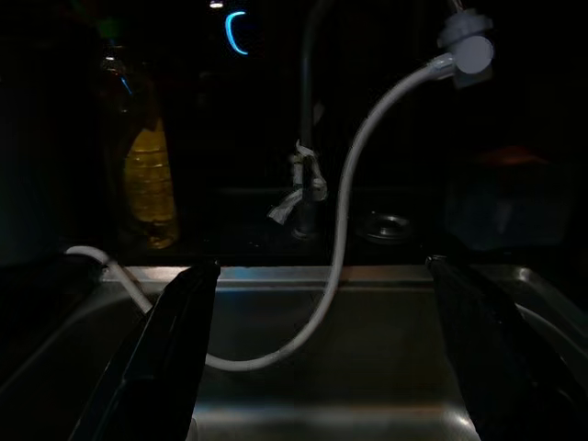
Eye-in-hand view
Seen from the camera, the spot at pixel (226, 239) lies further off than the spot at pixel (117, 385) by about forty-three centimetres.
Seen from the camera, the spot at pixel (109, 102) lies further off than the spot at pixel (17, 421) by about ten centimetres.
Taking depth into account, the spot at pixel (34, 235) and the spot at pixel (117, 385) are forty-four centimetres apart.
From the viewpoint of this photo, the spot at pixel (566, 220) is forty-five centimetres away.
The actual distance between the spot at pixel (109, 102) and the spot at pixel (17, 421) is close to thirty-two centimetres.
